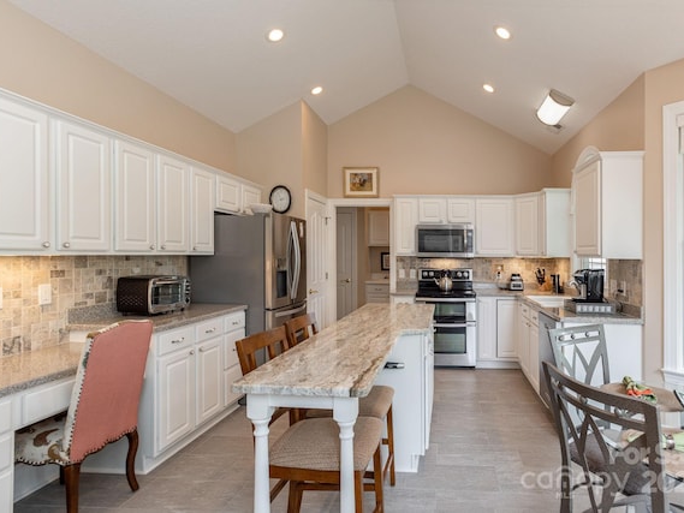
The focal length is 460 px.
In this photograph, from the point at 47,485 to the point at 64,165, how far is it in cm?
192

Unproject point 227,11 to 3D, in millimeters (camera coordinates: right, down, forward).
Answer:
(-857, -1843, 3456)

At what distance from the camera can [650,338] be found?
3288mm

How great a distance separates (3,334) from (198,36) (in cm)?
250

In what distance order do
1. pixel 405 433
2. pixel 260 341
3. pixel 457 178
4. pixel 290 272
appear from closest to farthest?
pixel 260 341
pixel 405 433
pixel 290 272
pixel 457 178

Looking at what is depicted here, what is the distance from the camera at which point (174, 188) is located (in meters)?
3.57

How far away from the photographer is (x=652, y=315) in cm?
328

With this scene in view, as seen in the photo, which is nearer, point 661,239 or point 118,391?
point 118,391

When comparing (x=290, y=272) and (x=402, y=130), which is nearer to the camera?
(x=290, y=272)

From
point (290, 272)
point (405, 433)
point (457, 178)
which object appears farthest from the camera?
point (457, 178)

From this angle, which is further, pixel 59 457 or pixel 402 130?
pixel 402 130

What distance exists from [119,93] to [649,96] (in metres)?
3.88

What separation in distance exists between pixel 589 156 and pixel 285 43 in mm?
2807

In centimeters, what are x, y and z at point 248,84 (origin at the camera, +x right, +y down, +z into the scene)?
(-93, -171, 458)

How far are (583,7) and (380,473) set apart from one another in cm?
318

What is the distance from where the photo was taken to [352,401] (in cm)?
166

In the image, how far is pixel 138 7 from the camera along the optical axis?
3055mm

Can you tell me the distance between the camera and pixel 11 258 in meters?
2.56

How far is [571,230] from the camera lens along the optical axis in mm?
5165

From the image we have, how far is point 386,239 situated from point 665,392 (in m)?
6.32

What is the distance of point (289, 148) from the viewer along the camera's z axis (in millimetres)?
5334

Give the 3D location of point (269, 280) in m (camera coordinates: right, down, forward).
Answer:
(-0.65, 0.22, 4.17)

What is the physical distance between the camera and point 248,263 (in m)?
4.20
